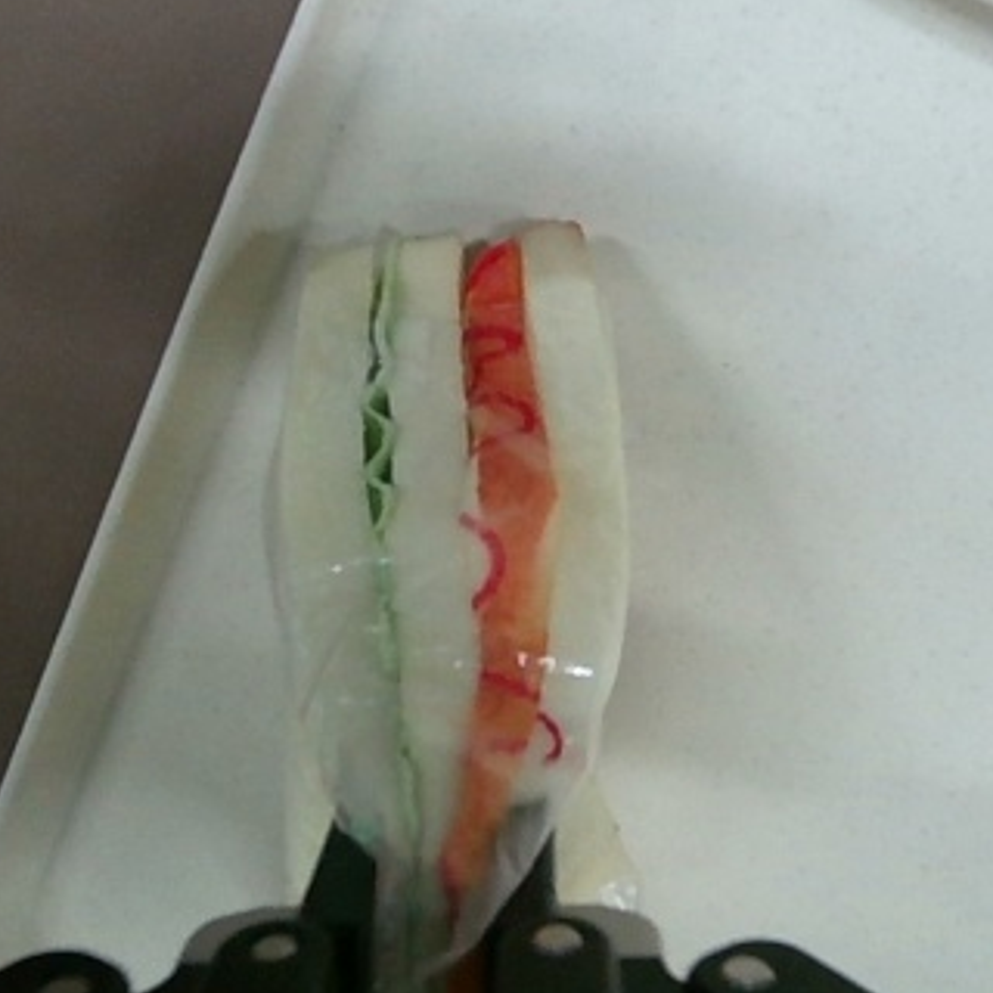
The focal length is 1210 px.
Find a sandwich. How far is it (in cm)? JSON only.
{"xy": [457, 544], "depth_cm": 15.1}
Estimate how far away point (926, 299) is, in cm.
20.9
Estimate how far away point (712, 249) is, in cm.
20.9
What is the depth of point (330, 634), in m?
0.146
